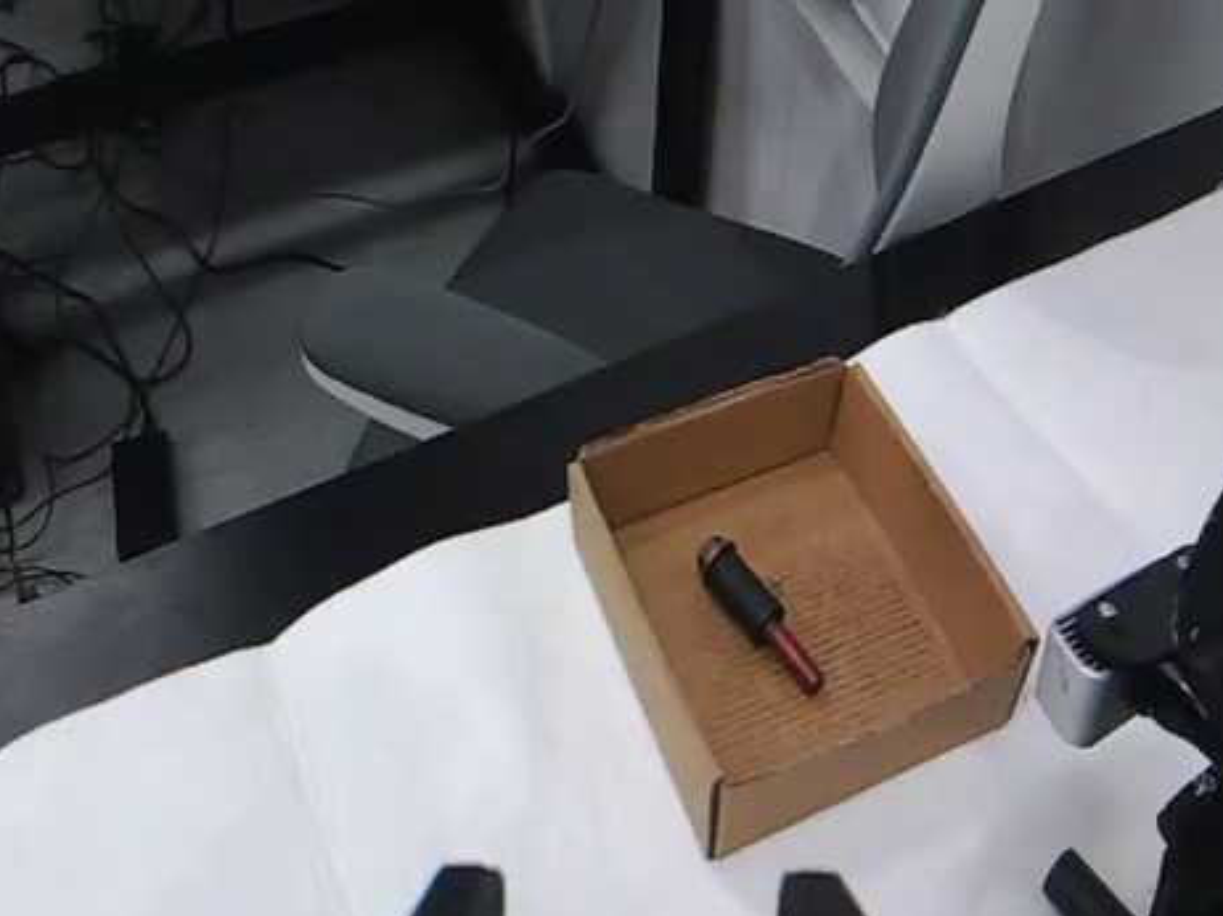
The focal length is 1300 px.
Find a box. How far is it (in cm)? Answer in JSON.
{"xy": [946, 702], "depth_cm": 48.6}
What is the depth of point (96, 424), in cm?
156.7
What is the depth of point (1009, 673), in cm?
49.3
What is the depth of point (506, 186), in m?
1.92
